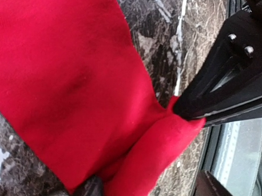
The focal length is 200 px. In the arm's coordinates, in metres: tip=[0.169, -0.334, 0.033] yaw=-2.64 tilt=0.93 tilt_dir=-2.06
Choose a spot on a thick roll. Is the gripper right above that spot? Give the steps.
Thick roll: pixel (155, 153)
Spot straight below the gripper: (147, 180)
Gap right in the picture ≈ 0.008 m
Gap up in the picture ≈ 0.013 m
Picture right, in the arm's axes = (cos(yaw), sin(yaw)) = (cos(-2.64), sin(-2.64)) = (-0.877, -0.481)
Picture up, in the arm's axes = (-sin(yaw), cos(yaw)) = (0.481, -0.877)
Move = gap right × picture right + gap up × picture up = 0.008 × (-0.877, -0.481) + 0.013 × (0.481, -0.877) = (-0.001, -0.015) m
New position = tip + move = (0.169, -0.334) + (-0.001, -0.015) = (0.168, -0.349) m
Distance to move = √((-0.001)² + (-0.015)²) = 0.015 m
Lined up (within 0.02 m)? 0.015 < 0.02, so yes
